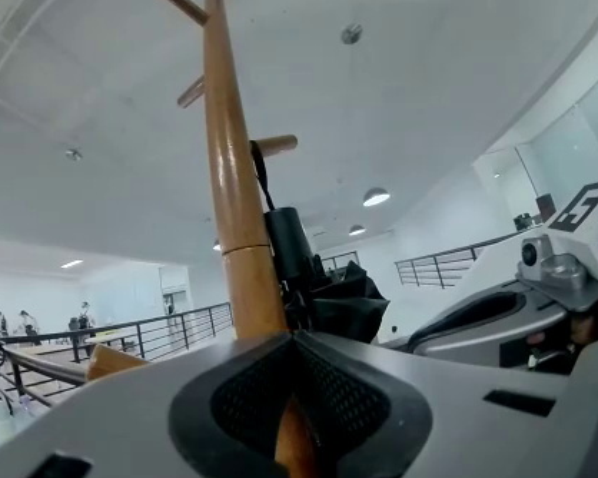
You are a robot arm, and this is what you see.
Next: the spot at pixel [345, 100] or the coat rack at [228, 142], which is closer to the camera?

coat rack at [228, 142]

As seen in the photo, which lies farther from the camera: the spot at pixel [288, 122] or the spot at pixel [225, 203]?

spot at pixel [288, 122]

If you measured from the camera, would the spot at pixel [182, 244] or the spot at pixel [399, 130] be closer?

spot at pixel [399, 130]

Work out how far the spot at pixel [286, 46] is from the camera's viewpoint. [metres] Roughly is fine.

1.8

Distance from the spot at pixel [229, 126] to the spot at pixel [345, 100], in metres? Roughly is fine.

3.1

